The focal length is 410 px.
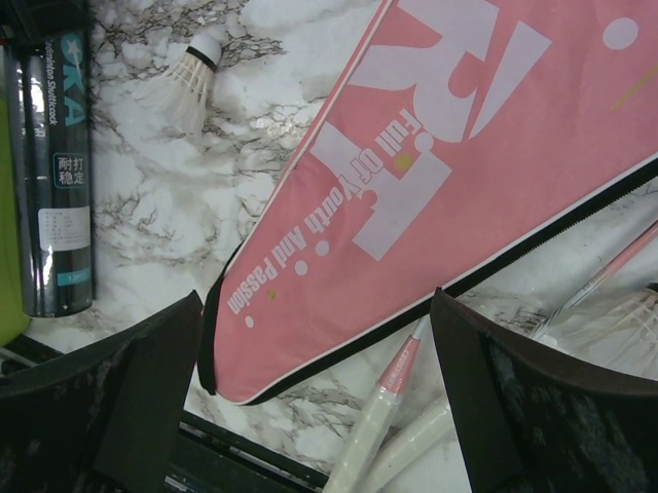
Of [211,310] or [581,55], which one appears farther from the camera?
[211,310]

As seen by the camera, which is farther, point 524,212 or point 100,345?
point 524,212

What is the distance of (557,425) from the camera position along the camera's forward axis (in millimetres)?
66

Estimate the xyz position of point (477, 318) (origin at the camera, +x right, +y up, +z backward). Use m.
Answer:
(0.041, -0.020, -0.113)

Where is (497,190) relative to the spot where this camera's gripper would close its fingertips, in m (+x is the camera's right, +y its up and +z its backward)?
(0.110, 0.056, -0.103)

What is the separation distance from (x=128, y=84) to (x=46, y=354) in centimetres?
37.6

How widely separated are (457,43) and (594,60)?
7.7 centimetres

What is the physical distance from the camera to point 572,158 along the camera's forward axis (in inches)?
9.08

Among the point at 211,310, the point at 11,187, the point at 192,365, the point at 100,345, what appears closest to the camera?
the point at 100,345

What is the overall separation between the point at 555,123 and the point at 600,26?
5.3 cm

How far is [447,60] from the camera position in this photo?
256 millimetres

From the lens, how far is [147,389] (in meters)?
0.104

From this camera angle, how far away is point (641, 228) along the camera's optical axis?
0.259 metres

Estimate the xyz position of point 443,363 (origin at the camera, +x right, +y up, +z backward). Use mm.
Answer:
(36, -37, -131)

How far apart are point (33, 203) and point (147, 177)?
0.111m

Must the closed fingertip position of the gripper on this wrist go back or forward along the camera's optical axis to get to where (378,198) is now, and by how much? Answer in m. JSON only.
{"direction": "forward", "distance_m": 0.138}

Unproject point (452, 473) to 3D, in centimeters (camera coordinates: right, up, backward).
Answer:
(10.2, -19.0, -33.8)

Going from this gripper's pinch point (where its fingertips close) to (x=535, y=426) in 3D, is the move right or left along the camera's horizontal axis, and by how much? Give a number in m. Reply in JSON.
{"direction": "right", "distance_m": 0.043}

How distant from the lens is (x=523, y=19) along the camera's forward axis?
0.754 ft

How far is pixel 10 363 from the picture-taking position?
0.562m

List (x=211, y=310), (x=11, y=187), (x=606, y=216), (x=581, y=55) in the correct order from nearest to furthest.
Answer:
1. (x=581, y=55)
2. (x=606, y=216)
3. (x=211, y=310)
4. (x=11, y=187)

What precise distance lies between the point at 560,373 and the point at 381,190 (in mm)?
221

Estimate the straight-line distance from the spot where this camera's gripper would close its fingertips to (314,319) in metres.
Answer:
0.175

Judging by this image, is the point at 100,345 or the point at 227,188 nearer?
the point at 100,345

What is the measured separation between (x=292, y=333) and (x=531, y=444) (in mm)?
267

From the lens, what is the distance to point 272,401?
1.309 ft

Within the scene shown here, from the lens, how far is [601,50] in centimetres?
21.8
